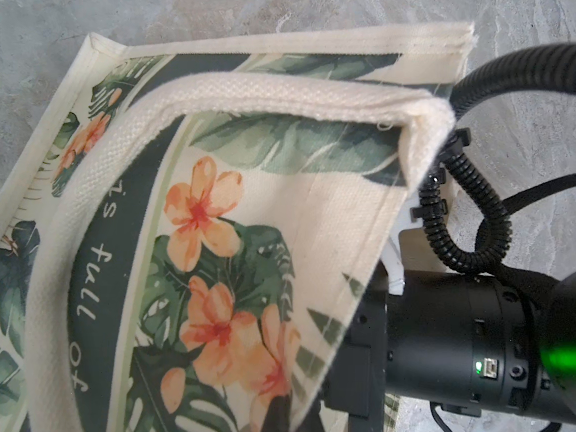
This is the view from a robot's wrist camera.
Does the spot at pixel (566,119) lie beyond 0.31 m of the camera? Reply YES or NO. YES
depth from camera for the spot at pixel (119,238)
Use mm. 149 mm
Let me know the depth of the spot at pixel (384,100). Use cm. 10 cm
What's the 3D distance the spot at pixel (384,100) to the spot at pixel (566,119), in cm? 48 cm
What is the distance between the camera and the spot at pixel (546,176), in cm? 41 cm
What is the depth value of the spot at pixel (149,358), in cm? 12 cm
